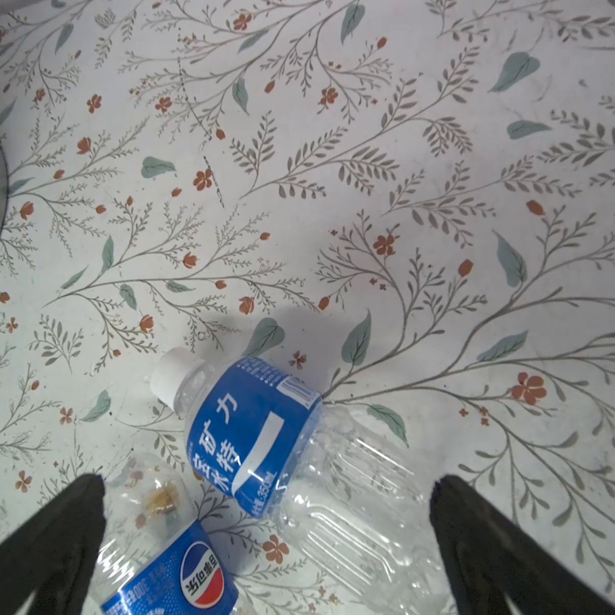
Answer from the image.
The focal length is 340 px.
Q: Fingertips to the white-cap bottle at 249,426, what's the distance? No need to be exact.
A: 63 mm.
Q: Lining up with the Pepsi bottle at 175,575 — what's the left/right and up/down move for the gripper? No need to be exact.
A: Left 46 mm, down 96 mm.
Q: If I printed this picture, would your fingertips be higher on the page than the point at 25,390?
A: No.
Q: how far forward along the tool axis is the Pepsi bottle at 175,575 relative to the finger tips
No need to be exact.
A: 30 mm.
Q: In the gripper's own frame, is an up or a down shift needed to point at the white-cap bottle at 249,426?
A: Down.
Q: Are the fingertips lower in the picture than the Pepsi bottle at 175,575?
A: No.
